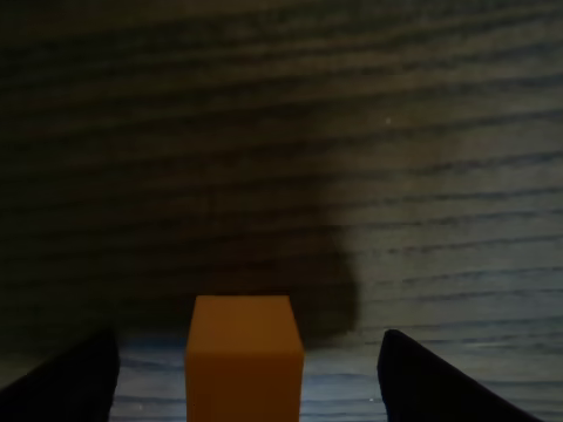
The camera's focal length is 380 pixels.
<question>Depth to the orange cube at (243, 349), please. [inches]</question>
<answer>about 3.3 in</answer>
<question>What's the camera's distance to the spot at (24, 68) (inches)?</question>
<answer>about 3.5 in</answer>
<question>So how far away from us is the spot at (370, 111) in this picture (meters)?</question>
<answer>about 0.102 m</answer>
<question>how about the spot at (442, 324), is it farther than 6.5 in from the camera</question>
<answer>no</answer>
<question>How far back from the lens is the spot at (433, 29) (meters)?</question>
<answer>about 0.100 m</answer>
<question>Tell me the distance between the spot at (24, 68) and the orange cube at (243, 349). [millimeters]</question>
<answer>about 86 mm</answer>
